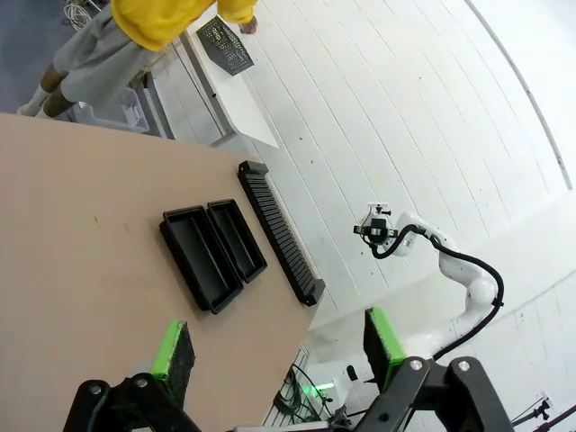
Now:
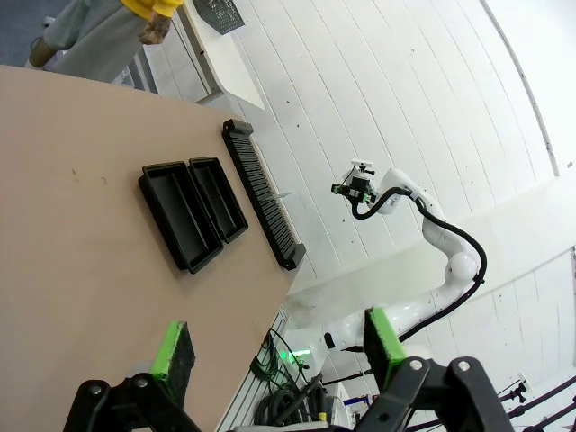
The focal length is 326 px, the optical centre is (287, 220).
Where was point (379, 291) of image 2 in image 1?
[401, 321]
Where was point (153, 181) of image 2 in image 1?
[173, 225]
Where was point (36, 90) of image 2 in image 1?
[56, 140]
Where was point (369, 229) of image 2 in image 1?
[388, 260]
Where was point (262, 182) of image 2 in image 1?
[279, 220]
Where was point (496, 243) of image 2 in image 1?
[513, 264]
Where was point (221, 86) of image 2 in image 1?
[235, 128]
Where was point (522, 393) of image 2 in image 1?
[545, 411]
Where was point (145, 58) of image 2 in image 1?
[158, 99]
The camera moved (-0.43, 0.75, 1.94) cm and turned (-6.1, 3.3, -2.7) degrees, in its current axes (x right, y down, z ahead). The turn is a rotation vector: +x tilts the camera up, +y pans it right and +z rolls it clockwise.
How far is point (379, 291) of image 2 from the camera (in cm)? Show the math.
In image 1: (401, 321)
Lens distortion: too large to triangulate
Estimated depth: about 209.1 cm
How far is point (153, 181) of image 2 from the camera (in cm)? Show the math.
In image 1: (173, 225)
Lens distortion: too large to triangulate
Estimated depth: about 52.7 cm
